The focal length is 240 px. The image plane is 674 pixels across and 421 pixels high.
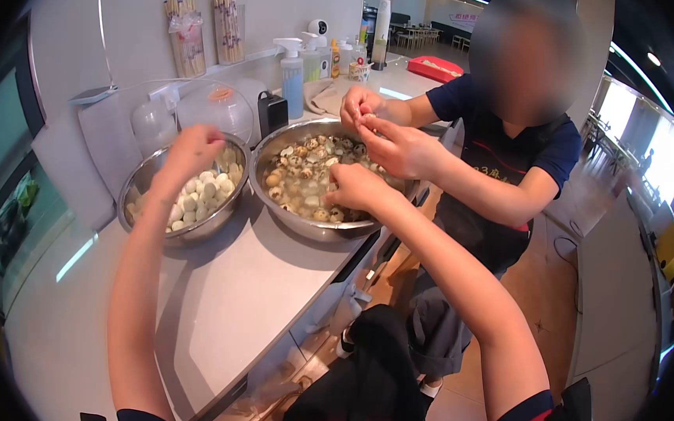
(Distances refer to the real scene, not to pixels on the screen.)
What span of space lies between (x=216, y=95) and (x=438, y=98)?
602 mm

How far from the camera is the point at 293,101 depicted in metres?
0.616

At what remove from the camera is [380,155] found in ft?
1.097

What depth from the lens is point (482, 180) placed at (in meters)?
0.345

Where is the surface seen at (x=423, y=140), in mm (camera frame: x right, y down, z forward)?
(119, -95, 307)

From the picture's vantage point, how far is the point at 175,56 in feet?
1.340

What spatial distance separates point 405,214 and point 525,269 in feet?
5.173

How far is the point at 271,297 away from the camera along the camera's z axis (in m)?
0.326

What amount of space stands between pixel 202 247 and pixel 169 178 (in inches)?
6.86

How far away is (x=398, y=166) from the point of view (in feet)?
1.086

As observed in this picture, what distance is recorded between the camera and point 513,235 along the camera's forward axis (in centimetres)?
58.9

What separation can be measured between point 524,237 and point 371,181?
0.634 meters

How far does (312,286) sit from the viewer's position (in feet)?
1.123

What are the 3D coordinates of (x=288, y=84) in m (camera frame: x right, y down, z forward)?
(-0.132, -0.342, 0.581)

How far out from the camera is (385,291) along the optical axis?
1179mm

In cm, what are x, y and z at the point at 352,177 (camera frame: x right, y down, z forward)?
(2.0, -4.4, 32.3)
